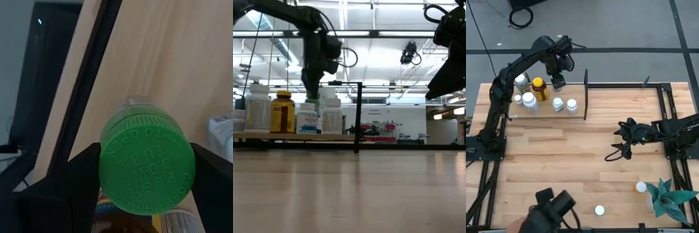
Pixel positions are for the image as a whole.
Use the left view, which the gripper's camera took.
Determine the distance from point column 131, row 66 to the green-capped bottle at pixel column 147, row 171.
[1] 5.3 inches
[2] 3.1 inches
[1]
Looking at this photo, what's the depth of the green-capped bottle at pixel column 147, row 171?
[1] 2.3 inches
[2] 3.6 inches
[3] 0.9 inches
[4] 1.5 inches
[2]
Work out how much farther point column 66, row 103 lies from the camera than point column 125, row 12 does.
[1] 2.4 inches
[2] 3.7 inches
[1]
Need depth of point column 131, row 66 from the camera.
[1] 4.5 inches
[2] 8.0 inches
[2]
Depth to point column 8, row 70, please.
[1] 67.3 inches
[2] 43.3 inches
[2]
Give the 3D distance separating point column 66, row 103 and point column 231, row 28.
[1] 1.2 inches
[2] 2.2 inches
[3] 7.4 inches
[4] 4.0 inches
[3]
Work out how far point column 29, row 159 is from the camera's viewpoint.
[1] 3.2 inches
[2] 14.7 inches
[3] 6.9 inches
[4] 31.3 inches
[2]
